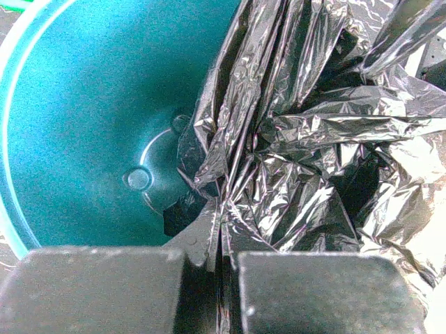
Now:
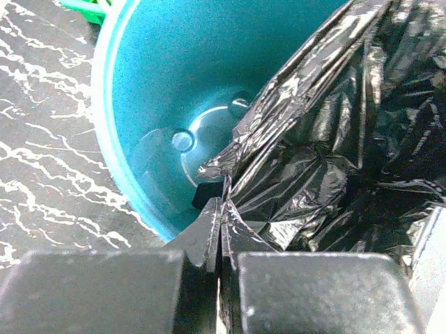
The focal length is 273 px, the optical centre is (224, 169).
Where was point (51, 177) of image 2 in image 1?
hidden
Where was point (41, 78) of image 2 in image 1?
out of view
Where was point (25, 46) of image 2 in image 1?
out of view
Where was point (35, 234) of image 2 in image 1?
out of view
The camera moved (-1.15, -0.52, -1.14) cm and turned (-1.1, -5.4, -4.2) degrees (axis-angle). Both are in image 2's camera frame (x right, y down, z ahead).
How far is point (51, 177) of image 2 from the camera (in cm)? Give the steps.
In image 1: hidden, so can't triangulate
Depth by eye ≈ 42.1 cm
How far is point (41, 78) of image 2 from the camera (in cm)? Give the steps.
In image 1: out of view, so can't triangulate
Depth by eye ≈ 43.1 cm
